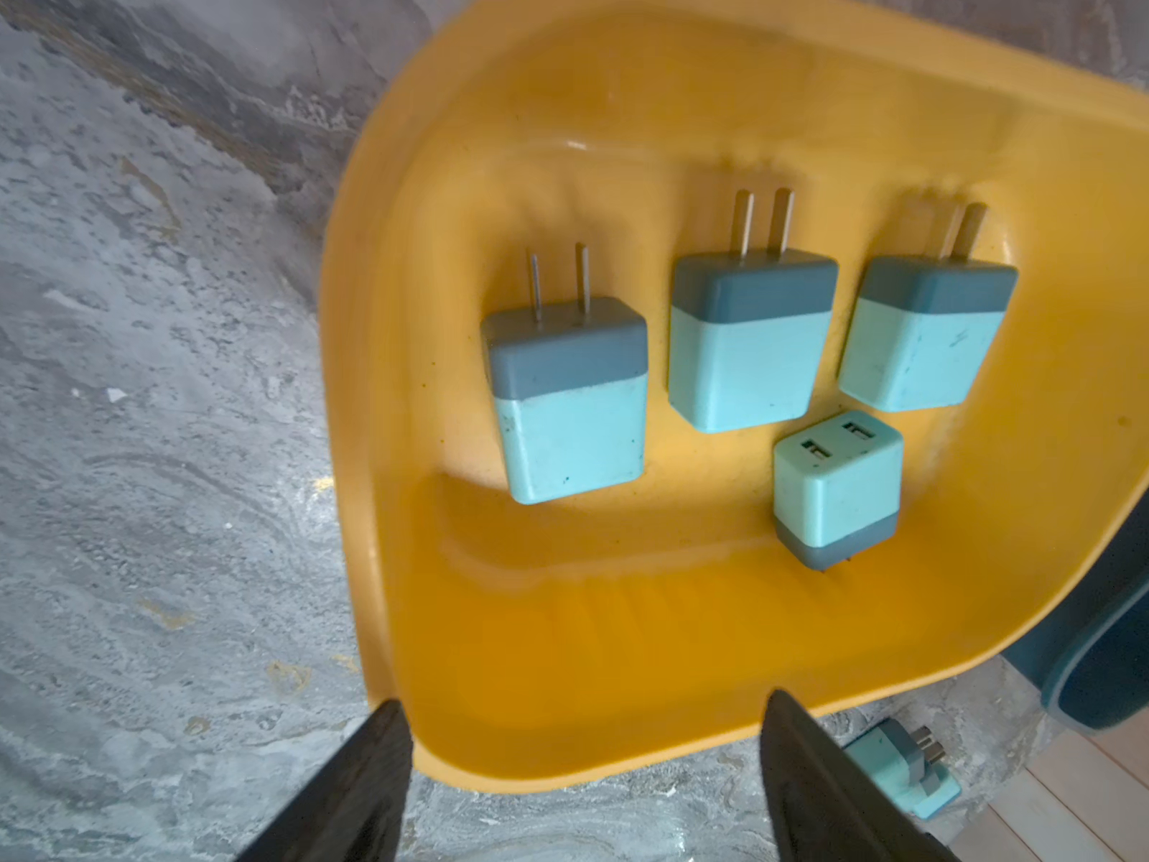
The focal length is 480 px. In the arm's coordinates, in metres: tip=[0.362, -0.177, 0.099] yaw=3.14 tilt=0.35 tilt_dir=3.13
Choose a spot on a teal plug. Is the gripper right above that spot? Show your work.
Teal plug: at (752, 300)
Going straight down, the gripper lands at: (505, 494)
Error right in the image ≈ 0.067 m
Error up in the image ≈ 0.060 m
Image right, in the arm's axes = (cos(yaw), sin(yaw)) = (cos(3.14), sin(3.14)) = (-1.000, 0.002)
Image up, in the arm's axes = (-sin(yaw), cos(yaw)) = (-0.002, -1.000)
Move = error right × image right + error up × image up = 0.067 × (-1.000, 0.002) + 0.060 × (-0.002, -1.000) = (-0.067, -0.060) m
Goal = tip + move = (0.362, -0.177) + (-0.067, -0.060) = (0.295, -0.237) m
Distance to move = √((-0.067)² + (-0.060)²) = 0.090 m
Lined up (within 0.02 m)? 0.090 ≥ 0.02, so no
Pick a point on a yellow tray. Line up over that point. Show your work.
Yellow tray: at (580, 636)
Going straight down, the gripper lands at: (505, 494)
Error right in the image ≈ 0.017 m
Error up in the image ≈ -0.043 m
Image right, in the arm's axes = (cos(yaw), sin(yaw)) = (cos(3.14), sin(3.14)) = (-1.000, 0.002)
Image up, in the arm's axes = (-sin(yaw), cos(yaw)) = (-0.002, -1.000)
Move = error right × image right + error up × image up = 0.017 × (-1.000, 0.002) + (-0.043) × (-0.002, -1.000) = (-0.017, 0.043) m
Goal = tip + move = (0.362, -0.177) + (-0.017, 0.043) = (0.345, -0.134) m
Distance to move = √((-0.017)² + 0.043²) = 0.046 m
Already lined up (within 0.02 m)? 0.046 ≥ 0.02, so no
